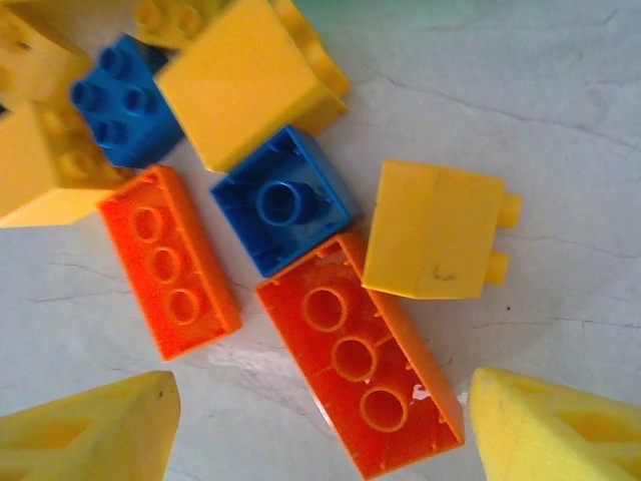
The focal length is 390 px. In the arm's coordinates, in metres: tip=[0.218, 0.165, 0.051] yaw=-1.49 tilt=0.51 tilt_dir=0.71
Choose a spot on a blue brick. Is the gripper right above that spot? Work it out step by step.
Blue brick: at (283, 198)
Going straight down, the gripper lands at: (342, 363)
Error right in the image ≈ -0.017 m
Error up in the image ≈ 0.047 m
Image right, in the arm's axes = (cos(yaw), sin(yaw)) = (cos(-1.49), sin(-1.49)) = (0.081, -0.997)
Image up, in the arm's axes = (-sin(yaw), cos(yaw)) = (0.997, 0.081)
Move = error right × image right + error up × image up = -0.017 × (0.081, -0.997) + 0.047 × (0.997, 0.081) = (0.045, 0.021) m
Goal = tip + move = (0.218, 0.165) + (0.045, 0.021) = (0.263, 0.186) m
Length of the move = √(0.045² + 0.021²) = 0.050 m
Lined up (within 0.02 m)? 0.050 ≥ 0.02, so no
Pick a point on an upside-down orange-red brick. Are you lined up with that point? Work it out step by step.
Upside-down orange-red brick: at (361, 356)
Going straight down, the gripper lands at: (342, 363)
Error right in the image ≈ 0.004 m
Error up in the image ≈ 0.001 m
Image right, in the arm's axes = (cos(yaw), sin(yaw)) = (cos(-1.49), sin(-1.49)) = (0.081, -0.997)
Image up, in the arm's axes = (-sin(yaw), cos(yaw)) = (0.997, 0.081)
Move = error right × image right + error up × image up = 0.004 × (0.081, -0.997) + 0.001 × (0.997, 0.081) = (0.001, -0.004) m
Goal = tip + move = (0.218, 0.165) + (0.001, -0.004) = (0.219, 0.161) m
Length of the move = √(0.001² + (-0.004)²) = 0.004 m
Lined up (within 0.02 m)? 0.004 < 0.02, so yes
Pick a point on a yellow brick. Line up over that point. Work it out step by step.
Yellow brick: at (436, 230)
Going straight down, the gripper lands at: (342, 363)
Error right in the image ≈ 0.026 m
Error up in the image ≈ 0.038 m
Image right, in the arm's axes = (cos(yaw), sin(yaw)) = (cos(-1.49), sin(-1.49)) = (0.081, -0.997)
Image up, in the arm's axes = (-sin(yaw), cos(yaw)) = (0.997, 0.081)
Move = error right × image right + error up × image up = 0.026 × (0.081, -0.997) + 0.038 × (0.997, 0.081) = (0.040, -0.023) m
Goal = tip + move = (0.218, 0.165) + (0.040, -0.023) = (0.258, 0.142) m
Length of the move = √(0.040² + (-0.023)²) = 0.046 m
Lined up before the move (within 0.02 m)? 0.046 ≥ 0.02, so no
